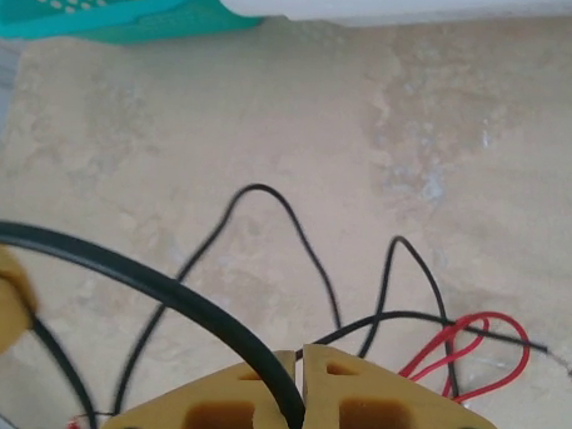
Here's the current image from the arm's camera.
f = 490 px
Between the point at (189, 148) and the point at (83, 120), the one that comes first in depth is the point at (189, 148).
The depth of the point at (393, 247) is 32.1 centimeters.
Relative to the camera, the point at (457, 327) sits at a depth of 29.0 centimeters.
Seen from the camera, the point at (454, 130) lies at a depth of 30.8 centimeters.
Seen from the camera, the point at (378, 54) lies at a depth of 34.3 centimeters.
The point at (483, 402) is at a depth of 28.1 centimeters.
